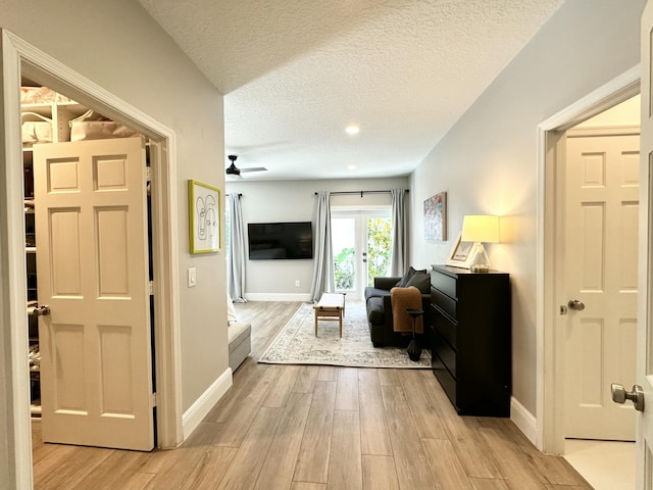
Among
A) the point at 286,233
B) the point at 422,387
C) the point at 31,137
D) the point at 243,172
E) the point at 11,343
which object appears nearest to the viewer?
the point at 11,343

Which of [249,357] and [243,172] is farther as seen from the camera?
[243,172]

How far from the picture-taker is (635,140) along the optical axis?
5.98 feet

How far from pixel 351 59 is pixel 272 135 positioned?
1.78 metres

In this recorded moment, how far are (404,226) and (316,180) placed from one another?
2.17 meters

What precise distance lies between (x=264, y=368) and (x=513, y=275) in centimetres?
250

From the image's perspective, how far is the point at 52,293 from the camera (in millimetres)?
1841

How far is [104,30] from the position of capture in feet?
4.44

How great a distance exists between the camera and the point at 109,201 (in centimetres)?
179

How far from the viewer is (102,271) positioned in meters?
1.82

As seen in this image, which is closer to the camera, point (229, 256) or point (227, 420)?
point (227, 420)

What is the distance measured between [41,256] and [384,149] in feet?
13.1

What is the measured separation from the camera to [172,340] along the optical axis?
1854 millimetres

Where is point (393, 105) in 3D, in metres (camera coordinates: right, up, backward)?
(0.67, 1.40, -2.91)

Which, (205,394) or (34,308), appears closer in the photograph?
(34,308)

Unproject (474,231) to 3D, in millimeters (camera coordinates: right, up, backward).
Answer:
(1177, 109, -2297)

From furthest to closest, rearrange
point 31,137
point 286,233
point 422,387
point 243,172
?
1. point 286,233
2. point 243,172
3. point 422,387
4. point 31,137

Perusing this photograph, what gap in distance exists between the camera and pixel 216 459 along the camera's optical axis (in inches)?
69.9

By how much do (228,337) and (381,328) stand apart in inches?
71.7

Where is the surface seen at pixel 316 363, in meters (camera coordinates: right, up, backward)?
(-0.10, -1.28, -3.13)

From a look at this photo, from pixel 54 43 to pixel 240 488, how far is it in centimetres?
222

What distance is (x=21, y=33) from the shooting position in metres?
1.00

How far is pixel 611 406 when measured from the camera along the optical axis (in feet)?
6.24
